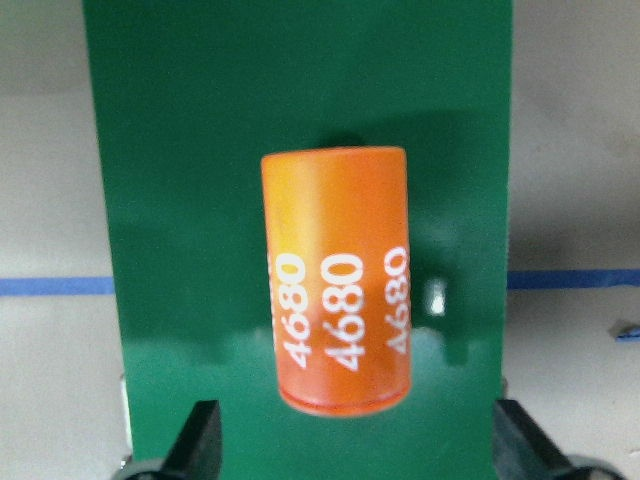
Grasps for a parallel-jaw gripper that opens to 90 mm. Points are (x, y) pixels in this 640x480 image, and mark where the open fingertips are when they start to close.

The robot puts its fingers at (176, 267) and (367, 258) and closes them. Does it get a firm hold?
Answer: No

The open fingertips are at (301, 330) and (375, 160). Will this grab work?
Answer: No

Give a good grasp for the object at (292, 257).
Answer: [[242, 271], [433, 266]]

